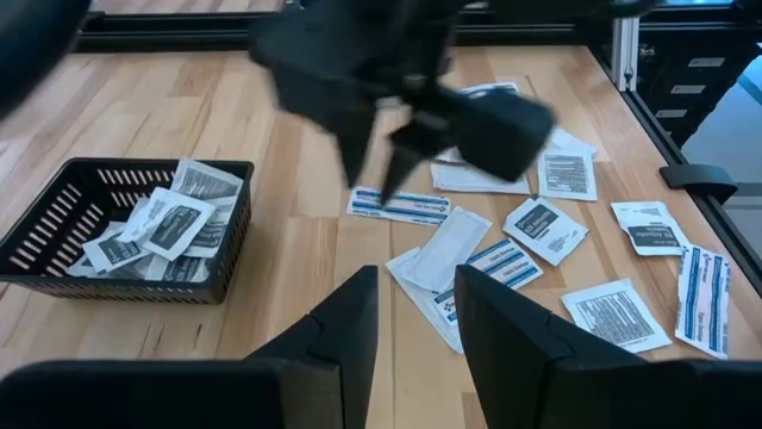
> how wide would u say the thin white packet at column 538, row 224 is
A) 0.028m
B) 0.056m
B)
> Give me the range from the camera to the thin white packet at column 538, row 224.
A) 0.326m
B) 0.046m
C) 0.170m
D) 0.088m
A)
